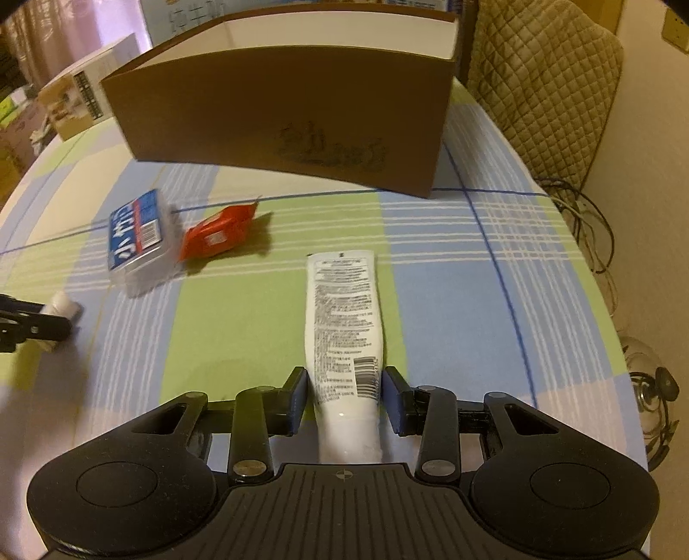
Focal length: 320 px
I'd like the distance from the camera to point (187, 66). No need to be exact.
7 in
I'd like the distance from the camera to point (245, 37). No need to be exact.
14 in
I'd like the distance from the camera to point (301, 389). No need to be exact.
5 in
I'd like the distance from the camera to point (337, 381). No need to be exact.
6 in
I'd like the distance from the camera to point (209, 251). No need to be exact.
8 in
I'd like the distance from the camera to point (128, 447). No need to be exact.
2 in
